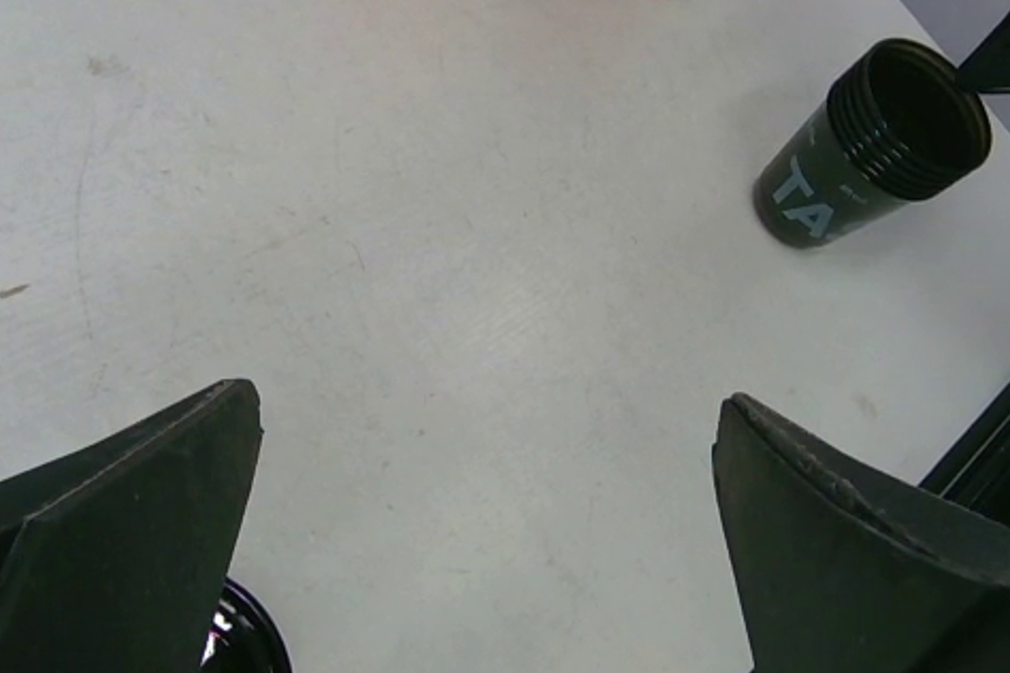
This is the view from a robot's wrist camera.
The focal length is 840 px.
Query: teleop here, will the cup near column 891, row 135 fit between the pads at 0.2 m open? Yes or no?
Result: yes
